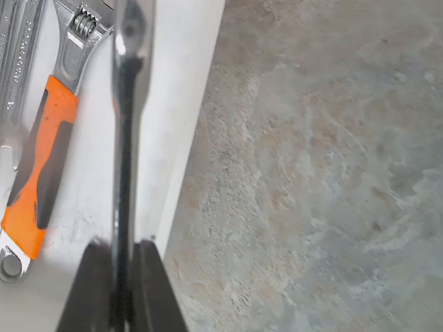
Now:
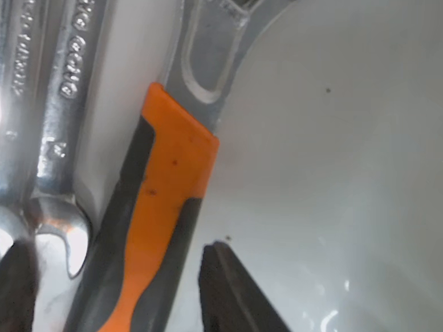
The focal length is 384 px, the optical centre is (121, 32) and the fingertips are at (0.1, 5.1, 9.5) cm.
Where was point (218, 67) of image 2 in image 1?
[75, 65]
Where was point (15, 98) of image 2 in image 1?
out of view
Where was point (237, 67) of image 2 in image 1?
[83, 65]
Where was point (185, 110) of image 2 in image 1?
[62, 84]
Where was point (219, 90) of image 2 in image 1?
[76, 75]
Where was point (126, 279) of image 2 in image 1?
[35, 162]
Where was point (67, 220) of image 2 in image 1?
[13, 144]
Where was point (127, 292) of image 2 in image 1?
[36, 169]
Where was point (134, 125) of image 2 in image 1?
[42, 92]
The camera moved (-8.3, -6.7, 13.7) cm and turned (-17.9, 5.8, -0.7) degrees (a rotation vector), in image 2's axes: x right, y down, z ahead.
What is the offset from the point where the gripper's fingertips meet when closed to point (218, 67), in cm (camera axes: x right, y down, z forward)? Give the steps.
Same point in image 1: (75, 65)
Lens distortion: small
With the camera's turn undone = (75, 65) rotated by (17.9, -5.8, 0.7) degrees = (33, -58)
Disparity in x = 33 − 218 = -185 px
Pixels from centre = 33 − 121 = -88 px
Depth = (focal length × move right − pixels from centre × move ahead) / disparity = (384 × (-8.3) − (-88) × 13.7) / (-185) = (-3187.2 − (-1205.6)) / (-185) = -1981.6 / (-185) = 10.7 cm
Right of the camera = (x − centre x) × depth / focal length = (218 − 121) × 10.7 / 384 = 2.7 cm
Down from the camera = (y − centre y) × depth / focal length = (67 − 32) × 10.7 / 384 = 1.0 cm
Offset = (right, down, depth) − fingertips = (2.7, 1.0, 10.7) − (0.1, 5.1, 9.5) = (2.6, -4.1, 1.2) cm
If I closed now, would that point be between the fingertips? no
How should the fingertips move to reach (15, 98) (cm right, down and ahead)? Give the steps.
Same point in image 1: out of view, so can't triangulate
Depth by eye ≈ 11.7 cm
Right of the camera = (x − centre x) × depth / focal length = (15 − 121) × 11.7 / 384 = -3.2 cm
Down from the camera = (y − centre y) × depth / focal length = (98 − 32) × 11.7 / 384 = 2.0 cm
Offset = (right, down, depth) − fingertips = (-3.2, 2.0, 11.7) − (0.1, 5.1, 9.5) = (-3.3, -3.1, 2.2) cm
If I closed now, would that point be between the fingertips? no
